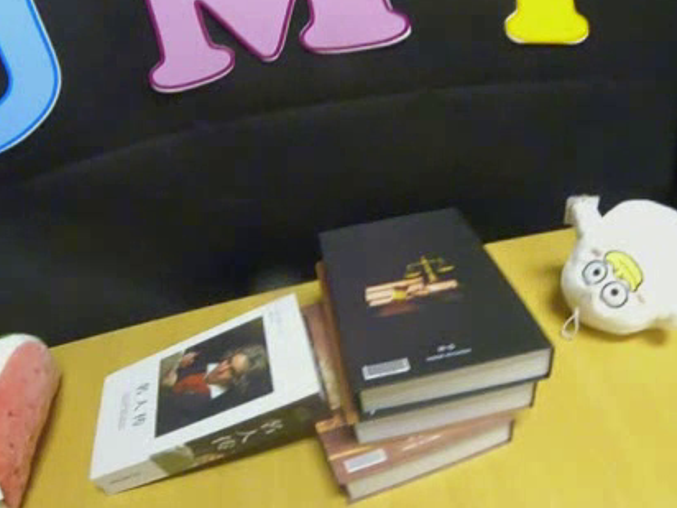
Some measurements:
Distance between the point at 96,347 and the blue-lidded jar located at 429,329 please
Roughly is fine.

Not in frame

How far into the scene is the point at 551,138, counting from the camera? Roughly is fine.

831 millimetres

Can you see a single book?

Yes

